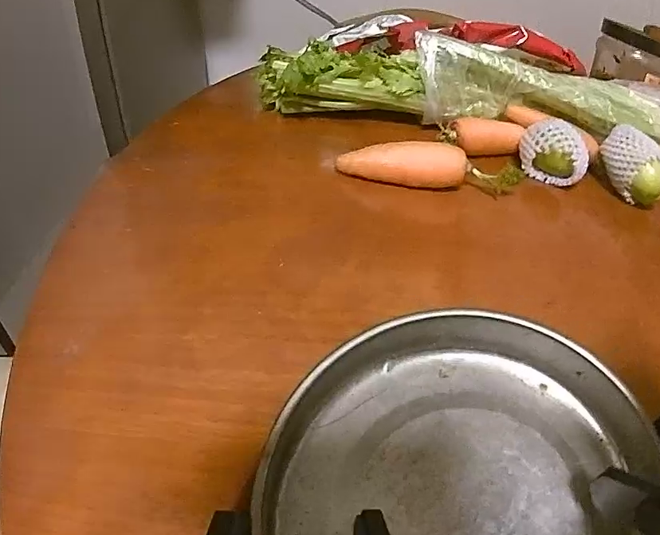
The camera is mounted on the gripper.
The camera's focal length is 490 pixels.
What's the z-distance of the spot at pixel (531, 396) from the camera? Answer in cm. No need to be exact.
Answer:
Around 15 cm.
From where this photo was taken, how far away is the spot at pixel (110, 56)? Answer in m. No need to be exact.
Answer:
Around 0.74 m.
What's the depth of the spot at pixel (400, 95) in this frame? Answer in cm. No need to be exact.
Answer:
Around 40 cm.
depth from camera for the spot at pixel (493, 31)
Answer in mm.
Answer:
Around 425 mm.
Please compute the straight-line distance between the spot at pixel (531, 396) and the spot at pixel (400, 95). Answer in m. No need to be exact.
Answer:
Around 0.32 m.
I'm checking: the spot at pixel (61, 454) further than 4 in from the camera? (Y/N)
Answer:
Y.
